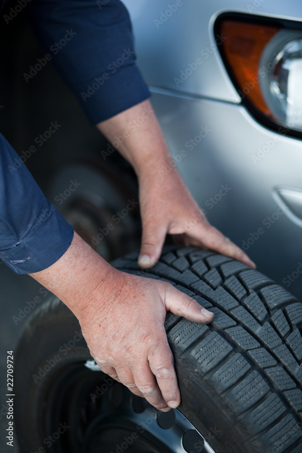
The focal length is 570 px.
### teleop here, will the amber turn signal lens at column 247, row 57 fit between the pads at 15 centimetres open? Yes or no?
yes

